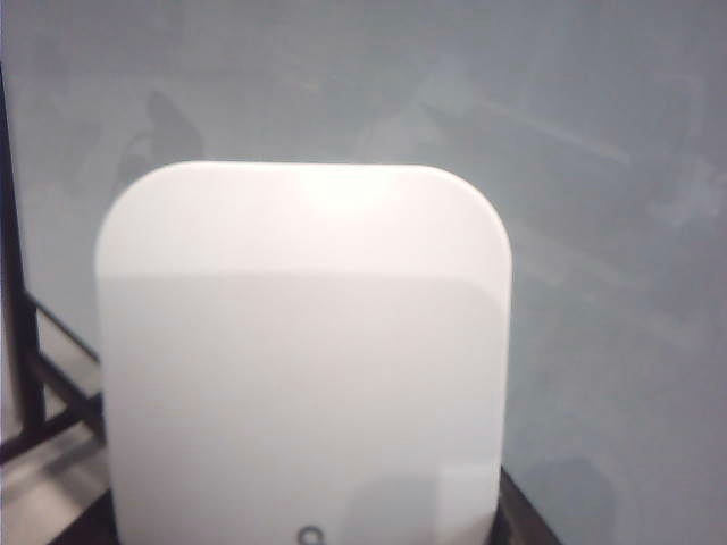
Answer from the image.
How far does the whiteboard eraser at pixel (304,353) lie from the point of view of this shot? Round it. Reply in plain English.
The whiteboard eraser at pixel (304,353) appears at a camera distance of 3 inches.
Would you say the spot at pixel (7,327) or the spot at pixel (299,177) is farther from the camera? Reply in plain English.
Looking at the spot at pixel (7,327) and the spot at pixel (299,177), the one further back is the spot at pixel (7,327).
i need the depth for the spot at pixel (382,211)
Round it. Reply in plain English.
The distance from the camera to the spot at pixel (382,211) comes out to 3 inches.
